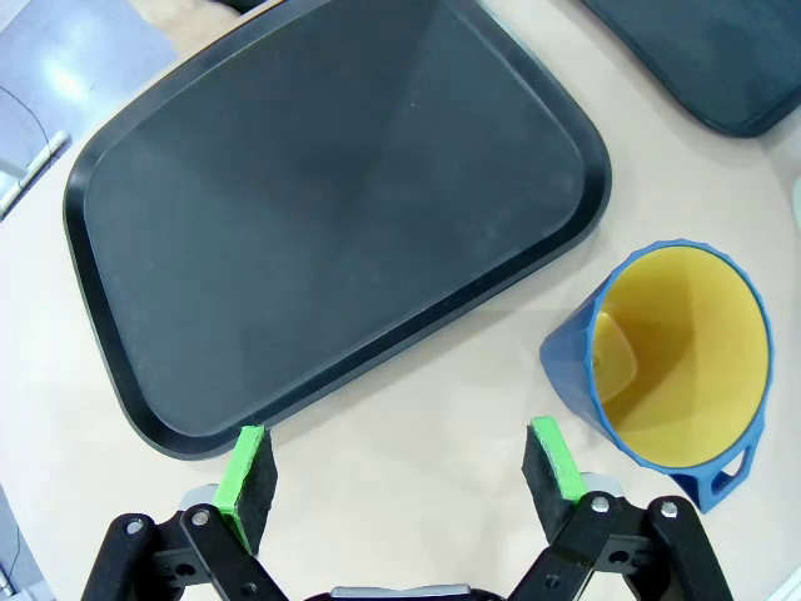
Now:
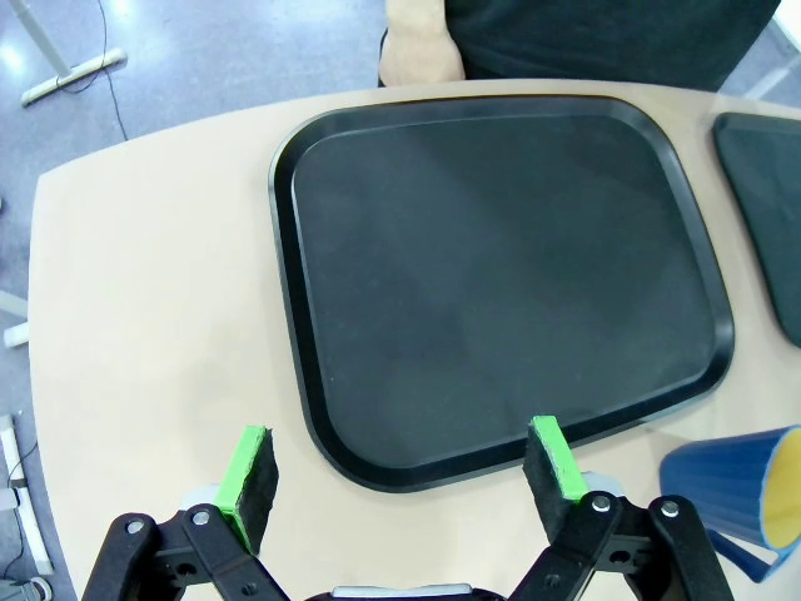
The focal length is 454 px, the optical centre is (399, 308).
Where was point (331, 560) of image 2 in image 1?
hidden
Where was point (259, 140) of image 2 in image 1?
[62, 186]
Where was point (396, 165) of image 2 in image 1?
[152, 149]
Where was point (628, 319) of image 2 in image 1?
[429, 187]
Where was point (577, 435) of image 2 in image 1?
[381, 348]
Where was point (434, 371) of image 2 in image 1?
[216, 327]
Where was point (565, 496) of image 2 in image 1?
on the gripper
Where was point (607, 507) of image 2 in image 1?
on the gripper
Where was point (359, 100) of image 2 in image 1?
[120, 108]
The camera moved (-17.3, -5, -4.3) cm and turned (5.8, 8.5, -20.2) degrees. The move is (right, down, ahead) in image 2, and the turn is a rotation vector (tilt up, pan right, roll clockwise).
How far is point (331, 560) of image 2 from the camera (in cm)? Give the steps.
Same point in image 1: hidden, so can't triangulate
Depth by eye ≈ 25.8 cm
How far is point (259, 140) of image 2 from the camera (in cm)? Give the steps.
Same point in image 1: (62, 186)
Lens distortion: too large to triangulate
Depth by eye ≈ 31.4 cm
